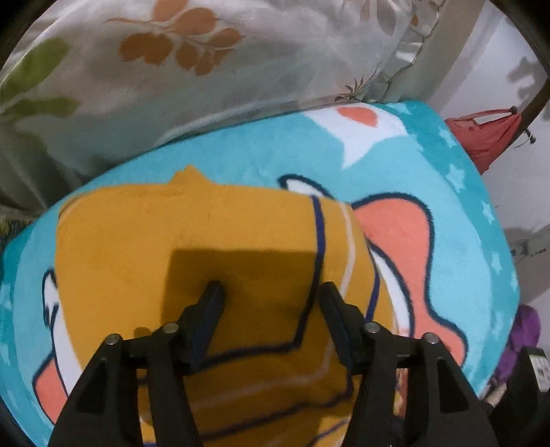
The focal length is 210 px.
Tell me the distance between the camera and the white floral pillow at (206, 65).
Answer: 11.7 centimetres
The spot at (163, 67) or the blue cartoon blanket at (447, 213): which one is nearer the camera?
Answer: the spot at (163, 67)
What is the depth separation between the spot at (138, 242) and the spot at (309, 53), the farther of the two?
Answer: 3.0 centimetres
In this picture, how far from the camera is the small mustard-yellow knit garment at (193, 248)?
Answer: 10.8 centimetres
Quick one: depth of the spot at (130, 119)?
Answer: 13.1 centimetres
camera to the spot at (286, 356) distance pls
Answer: 9.5 centimetres
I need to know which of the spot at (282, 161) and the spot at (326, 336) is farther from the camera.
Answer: the spot at (282, 161)
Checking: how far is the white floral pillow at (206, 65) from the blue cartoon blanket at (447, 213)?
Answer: 29.8 centimetres
